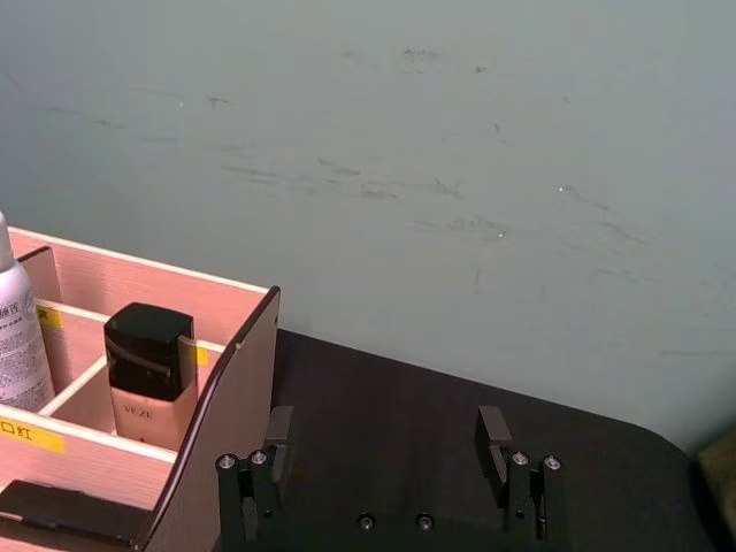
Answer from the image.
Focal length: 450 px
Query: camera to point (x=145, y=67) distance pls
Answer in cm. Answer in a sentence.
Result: Point (x=145, y=67) appears at a camera distance of 41.0 centimeters.
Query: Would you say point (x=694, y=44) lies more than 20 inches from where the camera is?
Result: No
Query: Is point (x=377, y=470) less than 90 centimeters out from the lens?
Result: Yes
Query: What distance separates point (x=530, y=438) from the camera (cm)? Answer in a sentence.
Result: The estimated depth of point (x=530, y=438) from the camera is 40.8 centimeters.
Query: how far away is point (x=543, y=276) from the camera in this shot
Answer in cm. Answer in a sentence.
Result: Measured from the camera, point (x=543, y=276) is 41.9 centimeters away.
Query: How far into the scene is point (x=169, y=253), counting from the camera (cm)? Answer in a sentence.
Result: The distance between the lens and point (x=169, y=253) is 49.8 centimeters.
